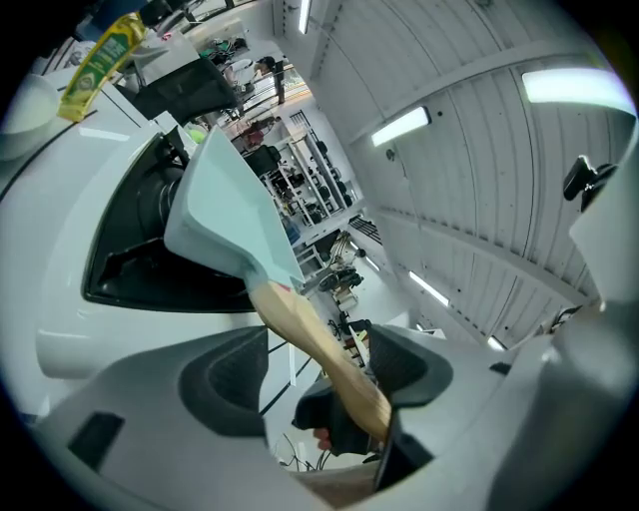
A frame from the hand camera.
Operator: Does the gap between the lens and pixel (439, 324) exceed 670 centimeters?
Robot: nope
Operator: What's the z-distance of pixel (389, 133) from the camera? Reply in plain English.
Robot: It's roughly 161 centimeters from the lens.
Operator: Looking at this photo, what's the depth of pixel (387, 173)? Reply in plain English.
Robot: It's 276 centimeters away.
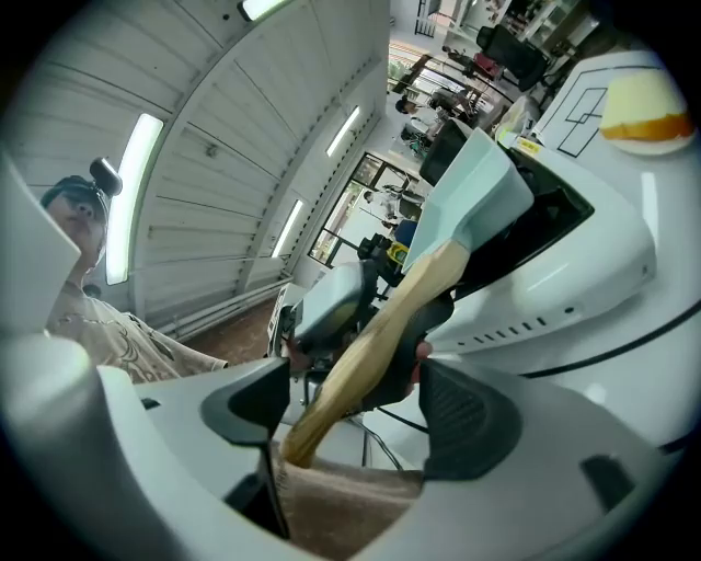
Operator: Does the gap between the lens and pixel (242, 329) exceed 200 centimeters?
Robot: yep
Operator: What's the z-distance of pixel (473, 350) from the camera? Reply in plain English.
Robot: It's roughly 15 centimeters from the lens.
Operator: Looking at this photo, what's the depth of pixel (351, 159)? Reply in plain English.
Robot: It's 359 centimeters away.
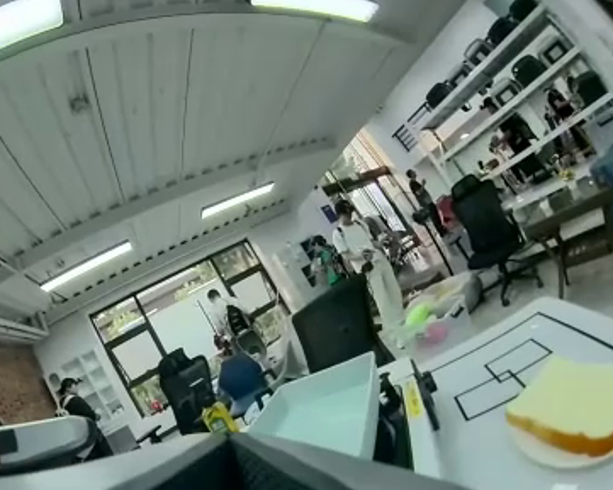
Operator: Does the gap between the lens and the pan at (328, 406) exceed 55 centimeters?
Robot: nope
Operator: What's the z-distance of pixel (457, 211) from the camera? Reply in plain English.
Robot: It's roughly 265 centimeters from the lens.
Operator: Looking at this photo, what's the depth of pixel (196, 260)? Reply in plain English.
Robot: It's 398 centimeters away.
